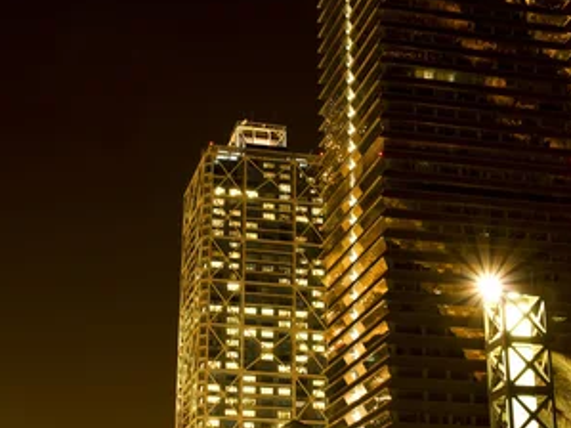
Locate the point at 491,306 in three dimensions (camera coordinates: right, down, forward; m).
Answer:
(3.67, 1.65, 22.44)

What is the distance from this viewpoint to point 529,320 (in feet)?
72.6

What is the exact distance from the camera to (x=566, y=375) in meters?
35.8

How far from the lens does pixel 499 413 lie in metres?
21.9

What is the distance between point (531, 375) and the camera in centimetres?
2191

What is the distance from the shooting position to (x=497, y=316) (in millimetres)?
22193

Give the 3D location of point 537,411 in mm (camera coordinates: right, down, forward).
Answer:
(4304, 3372, 21571)

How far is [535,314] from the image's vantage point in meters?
22.2

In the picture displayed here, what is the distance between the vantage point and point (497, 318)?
72.8 ft

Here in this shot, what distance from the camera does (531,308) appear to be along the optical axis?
22.1 meters

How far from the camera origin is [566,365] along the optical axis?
3512 cm
